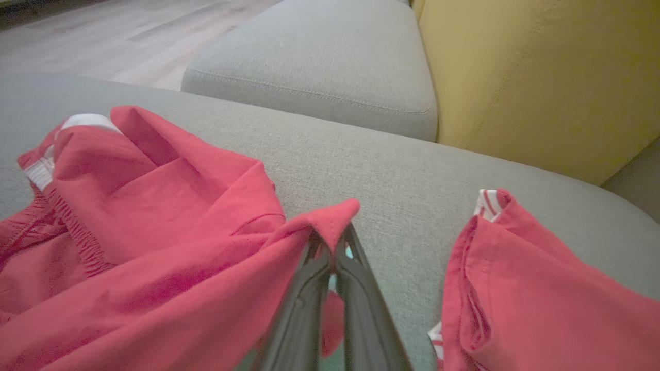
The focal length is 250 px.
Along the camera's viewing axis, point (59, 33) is 55 inches out.
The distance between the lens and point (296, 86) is 20 inches.
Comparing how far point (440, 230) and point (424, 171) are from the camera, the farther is point (424, 171).
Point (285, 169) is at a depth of 10 inches.
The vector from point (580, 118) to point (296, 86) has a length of 19 inches.
